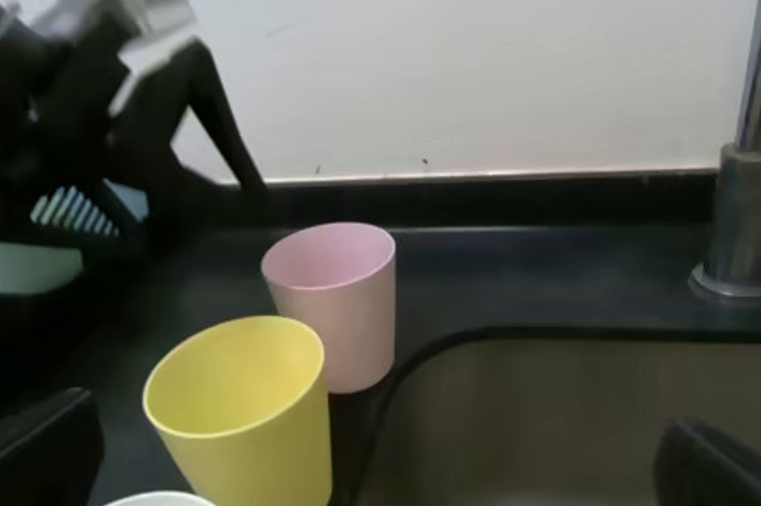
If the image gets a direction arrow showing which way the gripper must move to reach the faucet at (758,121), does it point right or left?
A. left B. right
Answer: B.
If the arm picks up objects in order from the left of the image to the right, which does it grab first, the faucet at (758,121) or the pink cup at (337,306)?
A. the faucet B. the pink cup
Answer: B.
